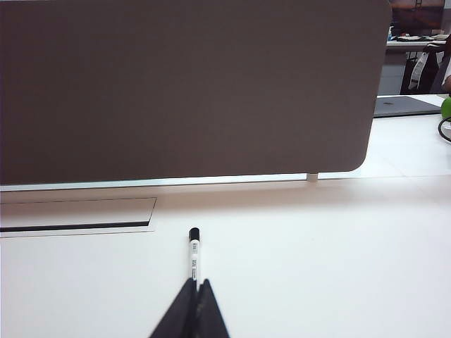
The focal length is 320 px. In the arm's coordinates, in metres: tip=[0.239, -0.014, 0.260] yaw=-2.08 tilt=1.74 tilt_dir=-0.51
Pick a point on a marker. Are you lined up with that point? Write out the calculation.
Marker: at (194, 252)
Going straight down, the gripper lands: below the picture
Error right in the picture ~ -0.049 m
Error up in the picture ~ 0.300 m
Picture right, in the arm's axes = (cos(yaw), sin(yaw)) = (cos(-2.08), sin(-2.08)) = (-0.487, -0.873)
Picture up, in the arm's axes = (-sin(yaw), cos(yaw)) = (0.873, -0.487)
Move = error right * picture right + error up * picture up = -0.049 * (-0.487, -0.873) + 0.300 * (0.873, -0.487) = (0.286, -0.103) m
Target = tip + move = (0.239, -0.014) + (0.286, -0.103) = (0.525, -0.117) m
Length of the move = sqrt(0.286**2 + (-0.103)**2) = 0.304 m
Lined up (within 0.02 m)? 0.304 >= 0.02, so no
